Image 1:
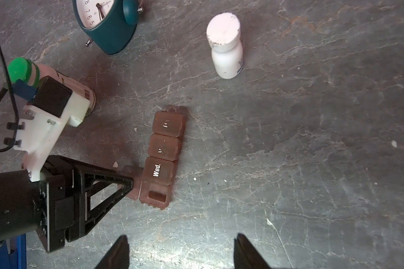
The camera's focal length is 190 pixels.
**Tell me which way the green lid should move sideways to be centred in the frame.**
right

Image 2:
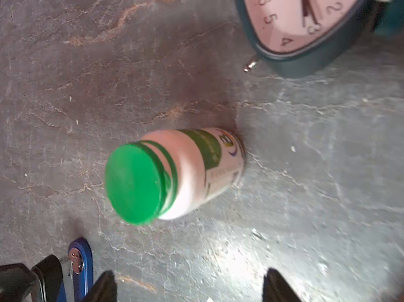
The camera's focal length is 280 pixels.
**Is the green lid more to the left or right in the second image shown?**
left

